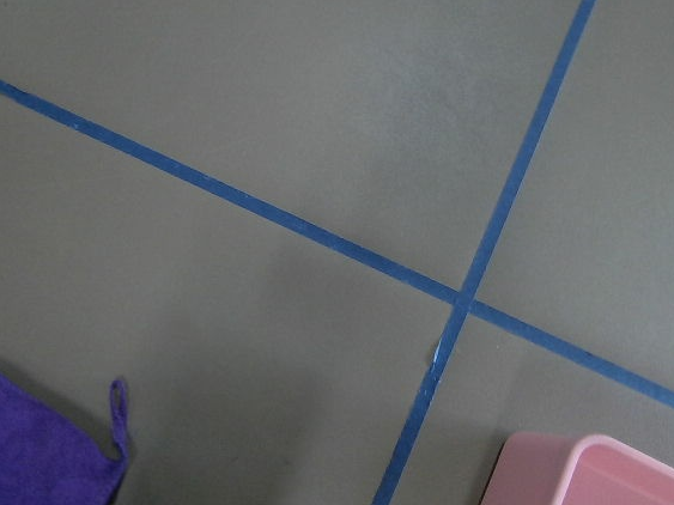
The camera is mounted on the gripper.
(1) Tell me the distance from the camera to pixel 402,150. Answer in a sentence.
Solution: I'd estimate 15.3 in.
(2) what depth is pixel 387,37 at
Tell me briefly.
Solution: 15.9 in.
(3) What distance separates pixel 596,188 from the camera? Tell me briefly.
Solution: 15.4 in from the camera.
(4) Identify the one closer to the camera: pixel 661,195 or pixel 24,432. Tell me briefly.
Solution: Pixel 24,432, it seems.
